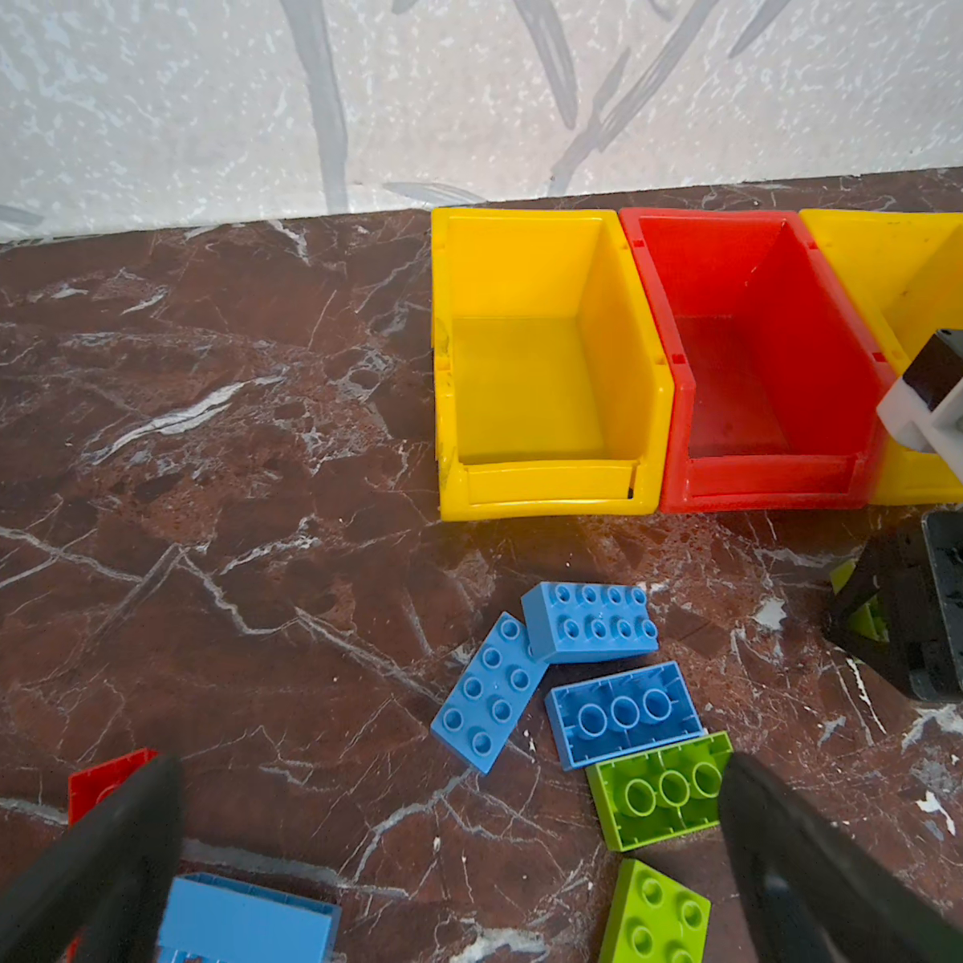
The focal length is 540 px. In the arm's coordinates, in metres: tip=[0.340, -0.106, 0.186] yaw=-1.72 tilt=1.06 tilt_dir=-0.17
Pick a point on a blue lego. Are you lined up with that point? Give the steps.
Blue lego: at (488, 700)
Where the gripper would land if lowered vertically: (432, 839)
Error right in the image ≈ 0.026 m
Error up in the image ≈ 0.051 m
Image right, in the arm's axes = (cos(yaw), sin(yaw)) = (cos(-1.72), sin(-1.72)) = (-0.149, -0.989)
Image up, in the arm's axes = (-sin(yaw), cos(yaw)) = (0.989, -0.149)
Move = error right × image right + error up × image up = 0.026 × (-0.149, -0.989) + 0.051 × (0.989, -0.149) = (0.047, -0.033) m
New position = tip + move = (0.340, -0.106) + (0.047, -0.033) = (0.387, -0.139) m
Distance to move = √(0.047² + (-0.033)²) = 0.057 m
Lined up (within 0.02 m)? 0.057 ≥ 0.02, so no
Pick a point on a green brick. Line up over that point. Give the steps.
Green brick: at (659, 787)
Where the gripper would land if lowered vertically: (432, 839)
Error right in the image ≈ 0.099 m
Error up in the image ≈ 0.016 m
Image right, in the arm's axes = (cos(yaw), sin(yaw)) = (cos(-1.72), sin(-1.72)) = (-0.149, -0.989)
Image up, in the arm's axes = (-sin(yaw), cos(yaw)) = (0.989, -0.149)
Move = error right × image right + error up × image up = 0.099 × (-0.149, -0.989) + 0.016 × (0.989, -0.149) = (0.001, -0.100) m
New position = tip + move = (0.340, -0.106) + (0.001, -0.100) = (0.341, -0.206) m
Distance to move = √(0.001² + (-0.100)²) = 0.100 m
Already lined up (within 0.02 m)? 0.100 ≥ 0.02, so no
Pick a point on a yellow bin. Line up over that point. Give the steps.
Yellow bin: at (546, 349)
Where the gripper would land if lowered vertically: (432, 839)
Error right in the image ≈ 0.080 m
Error up in the image ≈ 0.278 m
Image right, in the arm's axes = (cos(yaw), sin(yaw)) = (cos(-1.72), sin(-1.72)) = (-0.149, -0.989)
Image up, in the arm's axes = (-sin(yaw), cos(yaw)) = (0.989, -0.149)
Move = error right × image right + error up × image up = 0.080 × (-0.149, -0.989) + 0.278 × (0.989, -0.149) = (0.263, -0.121) m
New position = tip + move = (0.340, -0.106) + (0.263, -0.121) = (0.603, -0.227) m
Distance to move = √(0.263² + (-0.121)²) = 0.289 m
Already lined up (within 0.02 m)? 0.289 ≥ 0.02, so no
